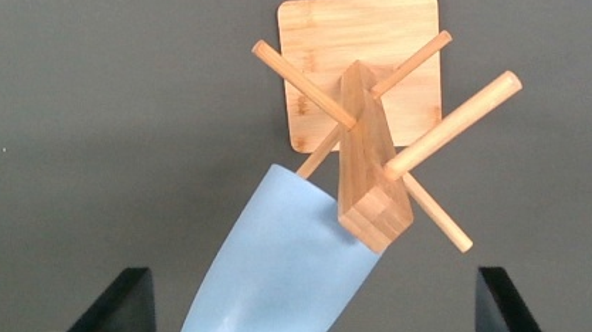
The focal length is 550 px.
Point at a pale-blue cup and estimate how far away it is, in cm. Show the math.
Pixel: (287, 268)
Endpoints: (216, 256), (326, 329)
Size in pixels = √((326 - 216)² + (329 - 256)²) = 132 px
True size ≈ 6.7 cm
Distance = focal length × true size / size in pixels = 550 × 6.7 / 132 = 27.9 cm
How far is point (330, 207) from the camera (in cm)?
26.8
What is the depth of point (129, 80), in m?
0.585
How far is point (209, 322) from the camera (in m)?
0.268
